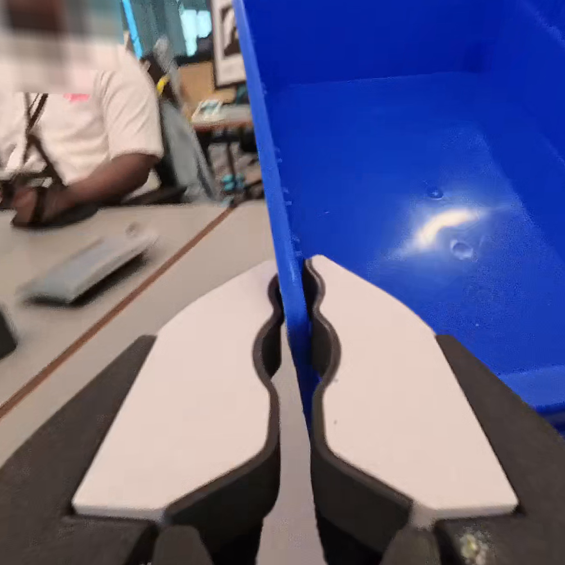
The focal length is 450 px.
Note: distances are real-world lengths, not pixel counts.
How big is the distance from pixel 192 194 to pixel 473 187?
123.0cm

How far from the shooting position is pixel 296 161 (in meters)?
0.284

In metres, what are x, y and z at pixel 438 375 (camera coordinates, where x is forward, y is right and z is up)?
(0.083, 0.030, -0.017)

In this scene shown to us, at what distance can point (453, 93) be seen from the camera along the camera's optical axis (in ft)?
1.069

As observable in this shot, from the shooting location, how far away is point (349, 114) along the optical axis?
1.027ft

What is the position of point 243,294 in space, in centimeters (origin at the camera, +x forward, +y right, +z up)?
(10.8, -0.9, -0.3)

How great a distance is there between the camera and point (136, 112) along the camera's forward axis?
4.129ft

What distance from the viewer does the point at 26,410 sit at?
17.66 inches

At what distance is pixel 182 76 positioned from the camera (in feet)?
9.438

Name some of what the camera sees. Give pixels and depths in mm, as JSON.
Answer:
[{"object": "seated person", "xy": [66, 129], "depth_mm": 1259}, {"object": "empty bin", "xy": [493, 222], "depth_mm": 250}]

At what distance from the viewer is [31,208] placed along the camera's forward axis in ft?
3.241

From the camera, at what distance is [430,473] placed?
66 mm

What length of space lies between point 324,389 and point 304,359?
0.126ft
